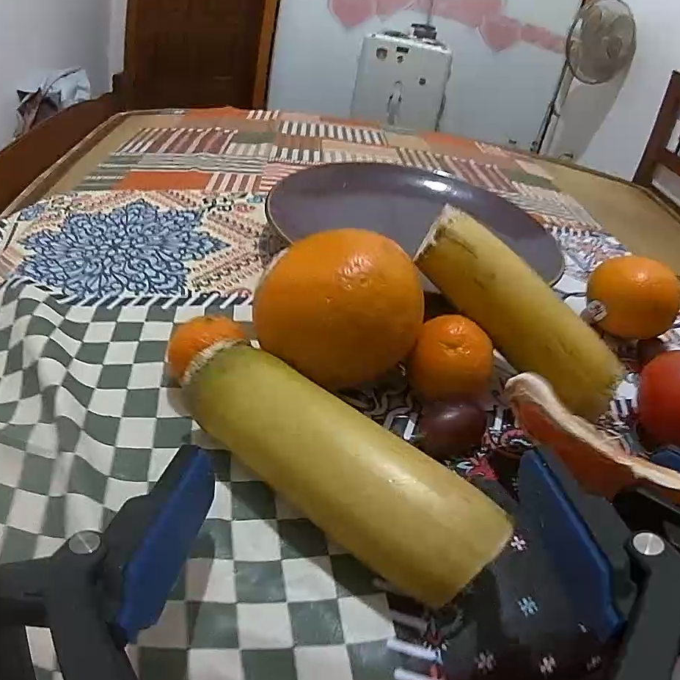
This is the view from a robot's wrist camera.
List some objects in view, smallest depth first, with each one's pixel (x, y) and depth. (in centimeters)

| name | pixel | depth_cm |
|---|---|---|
| yellow-green sugarcane segment | [425, 529] | 11.1 |
| orange fruit | [342, 307] | 15.1 |
| orange fruit | [188, 338] | 16.2 |
| dark red grape | [446, 430] | 16.2 |
| orange fruit | [451, 357] | 17.1 |
| yellow-green sugarcane segment | [487, 281] | 17.8 |
| dark red grape | [647, 350] | 23.8 |
| dark purple plate | [400, 203] | 32.5 |

